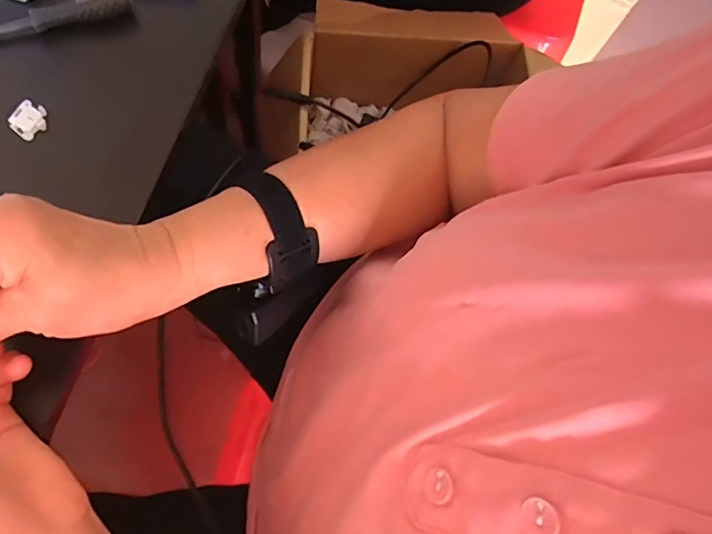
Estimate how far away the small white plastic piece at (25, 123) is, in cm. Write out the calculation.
Endpoints: (43, 106), (16, 135)
True size ~ 2.8 cm
Size in pixels = sqrt((43 - 16)**2 + (135 - 106)**2) = 40 px
Focal length ~ 520 px
Distance = focal length * true size / size in pixels = 520 * 2.8 / 40 = 36.4 cm
